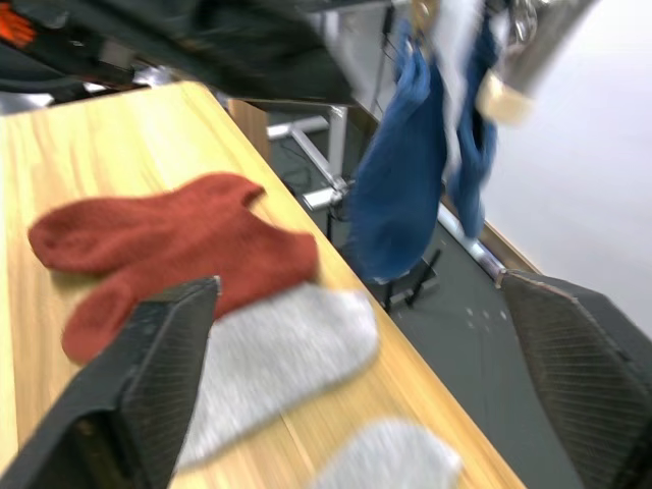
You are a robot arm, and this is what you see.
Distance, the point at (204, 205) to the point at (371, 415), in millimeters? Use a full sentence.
Taking depth into account, the point at (204, 205) and the point at (371, 415) are 231 millimeters apart.
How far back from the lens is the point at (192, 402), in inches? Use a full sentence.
Seen from the camera, the point at (192, 402) lies at a depth of 3.3 inches.
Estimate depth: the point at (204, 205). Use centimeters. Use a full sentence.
Along the camera's viewing axis, the point at (204, 205) is 36.4 centimeters out.
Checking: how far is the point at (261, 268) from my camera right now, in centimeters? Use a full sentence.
The point at (261, 268) lies at roughly 30.8 centimeters from the camera.
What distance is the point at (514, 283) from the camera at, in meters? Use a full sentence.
In camera coordinates, the point at (514, 283) has a depth of 0.098 meters.
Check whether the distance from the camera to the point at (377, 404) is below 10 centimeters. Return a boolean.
False
